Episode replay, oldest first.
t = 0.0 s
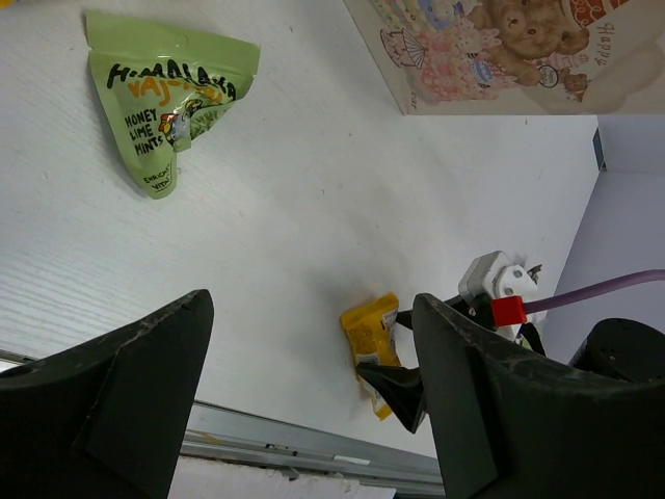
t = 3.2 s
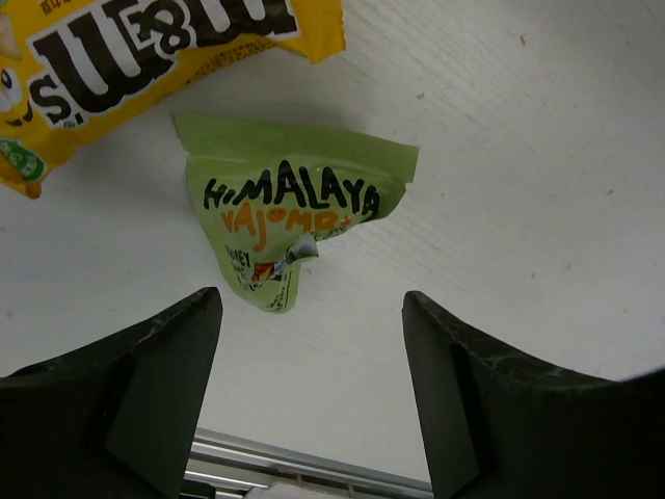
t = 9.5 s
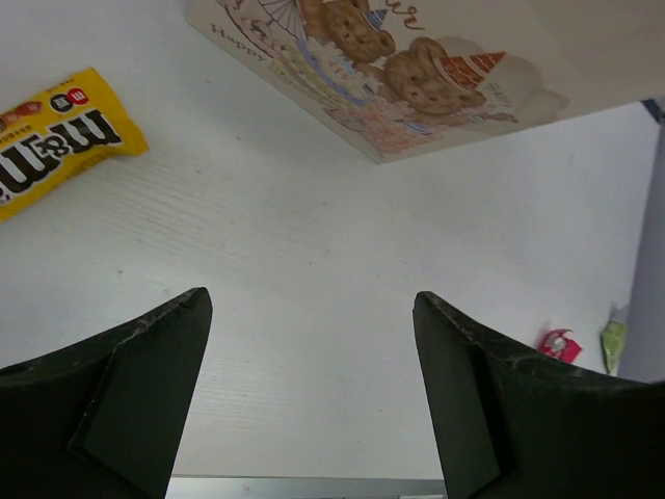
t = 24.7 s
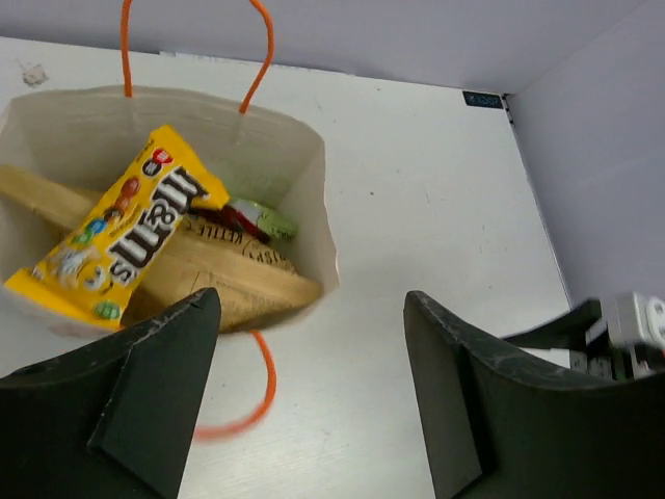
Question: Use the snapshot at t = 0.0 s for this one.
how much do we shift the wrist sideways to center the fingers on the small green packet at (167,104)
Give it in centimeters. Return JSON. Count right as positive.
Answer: {"right_cm": -7.7}

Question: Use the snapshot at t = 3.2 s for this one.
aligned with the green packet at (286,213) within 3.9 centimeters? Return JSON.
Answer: {"value": true}

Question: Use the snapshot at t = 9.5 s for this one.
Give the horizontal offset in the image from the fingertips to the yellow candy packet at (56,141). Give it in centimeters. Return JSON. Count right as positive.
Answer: {"right_cm": -15.5}

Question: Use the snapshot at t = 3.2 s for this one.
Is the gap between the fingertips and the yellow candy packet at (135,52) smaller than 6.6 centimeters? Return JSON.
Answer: {"value": false}

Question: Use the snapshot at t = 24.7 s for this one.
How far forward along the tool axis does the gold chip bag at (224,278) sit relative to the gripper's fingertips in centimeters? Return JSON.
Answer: {"value_cm": 8.7}

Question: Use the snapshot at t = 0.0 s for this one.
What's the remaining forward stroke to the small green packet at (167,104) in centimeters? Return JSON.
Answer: {"value_cm": 11.1}

